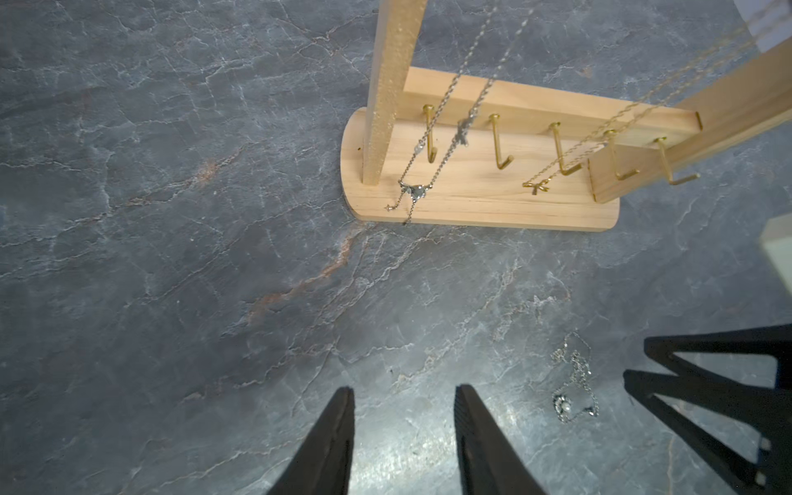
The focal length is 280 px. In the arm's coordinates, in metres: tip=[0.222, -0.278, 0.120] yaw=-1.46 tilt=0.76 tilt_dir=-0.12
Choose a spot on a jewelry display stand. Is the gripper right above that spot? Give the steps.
Jewelry display stand: pixel (543, 119)
Going straight down, the gripper lands at: (366, 361)
Gap right in the picture ≈ 0.092 m
Gap up in the picture ≈ 0.135 m
Picture right, in the arm's axes = (cos(yaw), sin(yaw)) = (cos(-1.46), sin(-1.46)) = (0.111, -0.994)
Picture up, in the arm's axes = (-sin(yaw), cos(yaw)) = (0.994, 0.111)
Move = gap right * picture right + gap up * picture up = 0.092 * (0.111, -0.994) + 0.135 * (0.994, 0.111) = (0.144, -0.076) m
Goal = tip + move = (0.222, -0.278) + (0.144, -0.076) = (0.366, -0.354) m
Length of the move = sqrt(0.144^2 + (-0.076)^2) = 0.163 m
Lined up (within 0.02 m)? 0.163 >= 0.02, so no
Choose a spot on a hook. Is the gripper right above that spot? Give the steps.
Hook: pixel (661, 145)
Going straight down, the gripper lands at: (366, 361)
Gap right in the picture ≈ 0.186 m
Gap up in the picture ≈ 0.133 m
Picture right, in the arm's axes = (cos(yaw), sin(yaw)) = (cos(-1.46), sin(-1.46)) = (0.111, -0.994)
Picture up, in the arm's axes = (-sin(yaw), cos(yaw)) = (0.994, 0.111)
Move = gap right * picture right + gap up * picture up = 0.186 * (0.111, -0.994) + 0.133 * (0.994, 0.111) = (0.153, -0.170) m
Goal = tip + move = (0.222, -0.278) + (0.153, -0.170) = (0.375, -0.448) m
Length of the move = sqrt(0.153^2 + (-0.170)^2) = 0.229 m
Lined up (within 0.02 m)? 0.229 >= 0.02, so no
